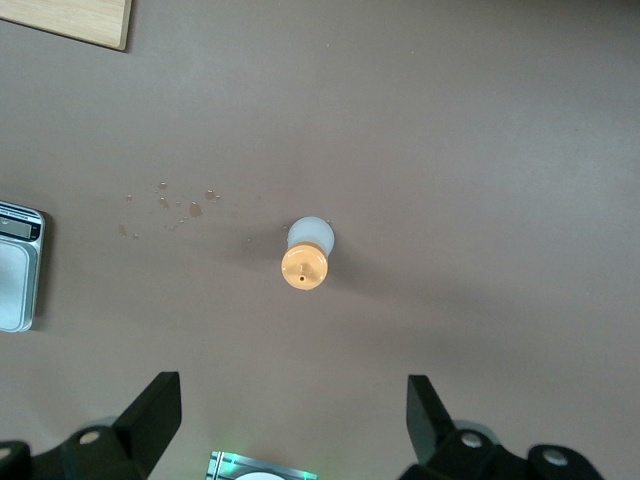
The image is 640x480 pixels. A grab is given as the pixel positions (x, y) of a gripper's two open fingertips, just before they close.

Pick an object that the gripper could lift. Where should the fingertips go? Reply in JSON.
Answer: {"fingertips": [[275, 256], [335, 270]]}

